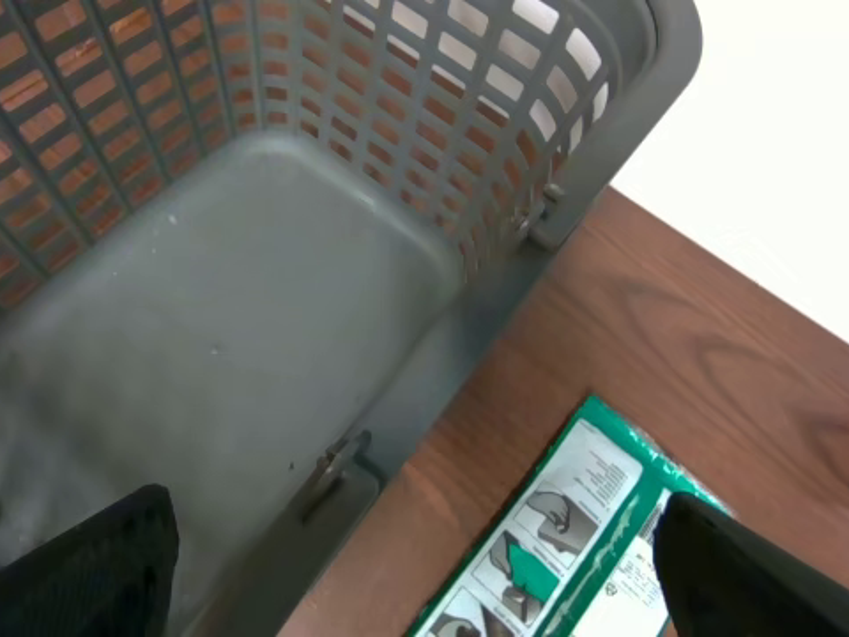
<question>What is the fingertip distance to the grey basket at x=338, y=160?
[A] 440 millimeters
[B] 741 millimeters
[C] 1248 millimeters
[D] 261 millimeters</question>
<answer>[A]</answer>
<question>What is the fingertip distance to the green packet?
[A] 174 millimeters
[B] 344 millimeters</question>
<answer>[B]</answer>
